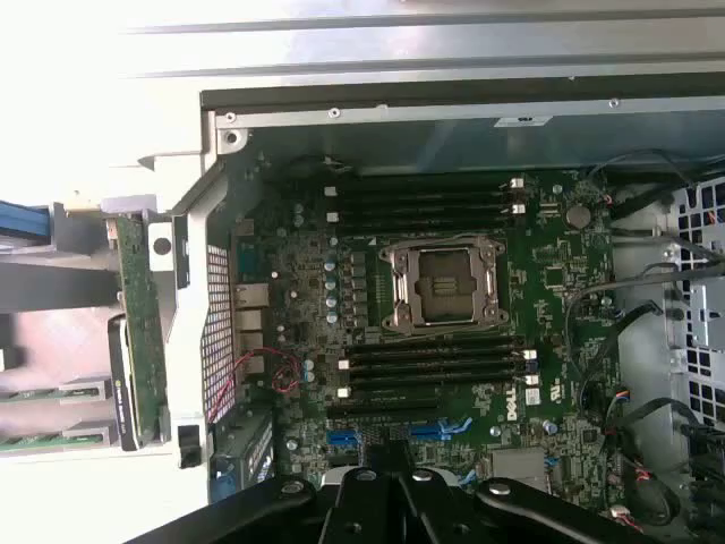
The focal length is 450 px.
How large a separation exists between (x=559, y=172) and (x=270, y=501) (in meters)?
0.356

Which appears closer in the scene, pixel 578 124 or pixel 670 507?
pixel 578 124

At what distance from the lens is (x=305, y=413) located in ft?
1.175

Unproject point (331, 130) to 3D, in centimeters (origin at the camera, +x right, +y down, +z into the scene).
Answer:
(-1.6, -7.9, 24.0)

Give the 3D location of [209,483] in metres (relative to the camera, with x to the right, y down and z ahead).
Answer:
(-0.072, 0.097, 0.209)

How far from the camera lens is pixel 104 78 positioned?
1.247ft

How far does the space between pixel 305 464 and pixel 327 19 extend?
375mm

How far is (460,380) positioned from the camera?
0.359 m

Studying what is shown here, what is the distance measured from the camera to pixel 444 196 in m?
0.362

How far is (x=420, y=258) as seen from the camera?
359 millimetres

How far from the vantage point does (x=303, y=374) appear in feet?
1.175

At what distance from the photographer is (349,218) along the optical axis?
35.8 centimetres

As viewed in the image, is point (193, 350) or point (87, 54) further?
point (87, 54)

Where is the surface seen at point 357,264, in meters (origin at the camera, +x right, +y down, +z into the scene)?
(-0.003, -0.010, 0.357)

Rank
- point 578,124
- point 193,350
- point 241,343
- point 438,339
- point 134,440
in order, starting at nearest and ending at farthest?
1. point 193,350
2. point 578,124
3. point 134,440
4. point 241,343
5. point 438,339

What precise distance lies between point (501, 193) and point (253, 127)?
0.725 feet

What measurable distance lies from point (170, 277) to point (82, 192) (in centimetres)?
12.9

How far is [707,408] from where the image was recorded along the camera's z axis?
0.351m

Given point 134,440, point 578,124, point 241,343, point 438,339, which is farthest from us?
point 438,339

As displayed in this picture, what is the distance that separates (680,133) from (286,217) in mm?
278

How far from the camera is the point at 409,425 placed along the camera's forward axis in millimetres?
358

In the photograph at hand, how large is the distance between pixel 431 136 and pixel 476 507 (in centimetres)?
22.5

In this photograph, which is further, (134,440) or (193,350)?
(134,440)
